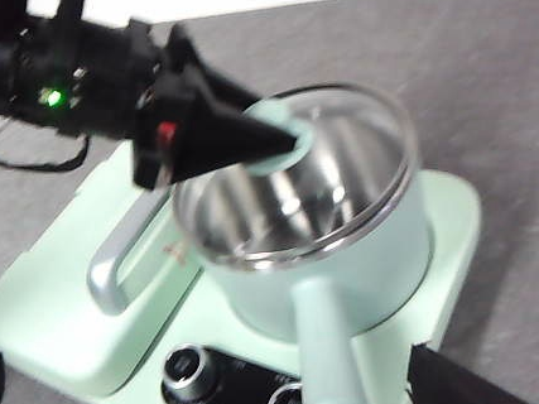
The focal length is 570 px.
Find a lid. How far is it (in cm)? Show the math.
Pixel: (269, 212)
Edge pixels: (176, 216), (414, 136)
Apparent size = √((414 − 176)² + (216 − 136)²) = 251 px
Actual size ≈ 15.5 cm
Distance = focal length × actual size / apparent size = 570 × 15.5 / 251 = 35.2 cm
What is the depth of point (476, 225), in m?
0.389
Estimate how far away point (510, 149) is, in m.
0.489
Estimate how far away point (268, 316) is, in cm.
36.9
